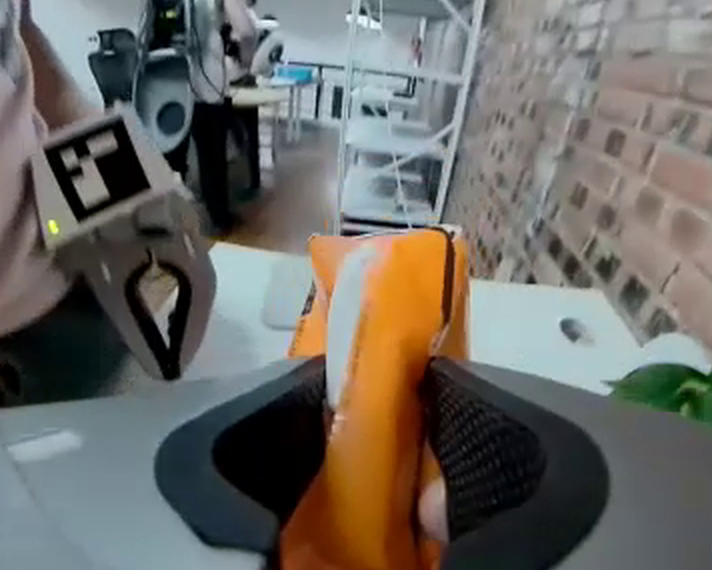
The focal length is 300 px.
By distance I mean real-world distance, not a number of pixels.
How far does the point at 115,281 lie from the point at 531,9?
1.162 metres

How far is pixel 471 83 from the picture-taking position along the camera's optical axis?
1.280 m

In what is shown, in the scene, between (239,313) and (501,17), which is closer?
(239,313)

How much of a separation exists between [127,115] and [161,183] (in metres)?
0.053

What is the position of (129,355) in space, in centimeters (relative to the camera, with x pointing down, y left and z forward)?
(7.8, 22.5, 27.6)

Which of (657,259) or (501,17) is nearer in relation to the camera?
(657,259)

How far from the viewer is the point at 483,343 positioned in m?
0.329

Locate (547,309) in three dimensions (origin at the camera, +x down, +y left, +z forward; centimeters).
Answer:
(4.3, -25.8, 37.2)

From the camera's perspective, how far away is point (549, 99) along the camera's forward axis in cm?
55.2

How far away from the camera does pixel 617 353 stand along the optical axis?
31.1 cm

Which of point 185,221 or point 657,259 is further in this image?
point 657,259

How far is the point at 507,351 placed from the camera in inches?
12.63

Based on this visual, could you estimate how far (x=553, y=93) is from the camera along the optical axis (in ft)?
1.738

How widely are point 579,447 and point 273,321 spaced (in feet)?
1.021

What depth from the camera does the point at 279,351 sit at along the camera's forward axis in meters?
0.306

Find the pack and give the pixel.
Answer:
(381, 407)

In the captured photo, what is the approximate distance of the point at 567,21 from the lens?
42.3cm

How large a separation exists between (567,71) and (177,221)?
30.48 inches
